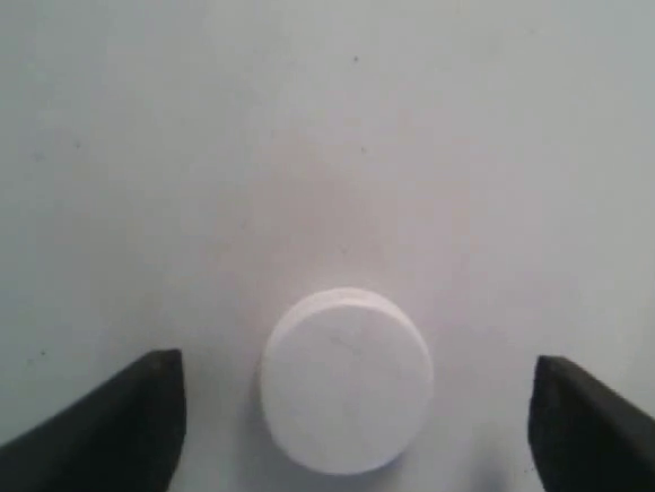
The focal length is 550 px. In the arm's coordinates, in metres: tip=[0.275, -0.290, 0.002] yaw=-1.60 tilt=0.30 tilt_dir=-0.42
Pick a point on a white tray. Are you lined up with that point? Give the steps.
White tray: pixel (340, 136)
Spot straight below the gripper: (364, 388)
Offset right in the picture ≈ -0.005 m
Offset up in the picture ≈ 0.056 m
Picture right, in the arm's axes = (cos(yaw), sin(yaw)) = (cos(-1.60), sin(-1.60)) = (-0.029, -1.000)
Picture up, in the arm's axes = (-sin(yaw), cos(yaw)) = (1.000, -0.029)
Move = offset right * picture right + offset up * picture up = -0.005 * (-0.029, -1.000) + 0.056 * (1.000, -0.029) = (0.056, 0.003) m
Target = tip + move = (0.275, -0.290) + (0.056, 0.003) = (0.331, -0.287) m
Distance to move = sqrt(0.056^2 + 0.003^2) = 0.056 m
Lined up (within 0.02 m)? 0.056 >= 0.02, so no
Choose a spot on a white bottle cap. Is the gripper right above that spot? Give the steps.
White bottle cap: pixel (347, 383)
Spot straight below the gripper: (364, 388)
Offset right in the picture ≈ -0.004 m
Offset up in the picture ≈ 0.001 m
Picture right, in the arm's axes = (cos(yaw), sin(yaw)) = (cos(-1.60), sin(-1.60)) = (-0.029, -1.000)
Picture up, in the arm's axes = (-sin(yaw), cos(yaw)) = (1.000, -0.029)
Move = offset right * picture right + offset up * picture up = -0.004 * (-0.029, -1.000) + 0.001 * (1.000, -0.029) = (0.001, 0.004) m
Target = tip + move = (0.275, -0.290) + (0.001, 0.004) = (0.276, -0.286) m
Distance to move = sqrt(0.001^2 + 0.004^2) = 0.004 m
Lined up (within 0.02 m)? 0.004 < 0.02, so yes
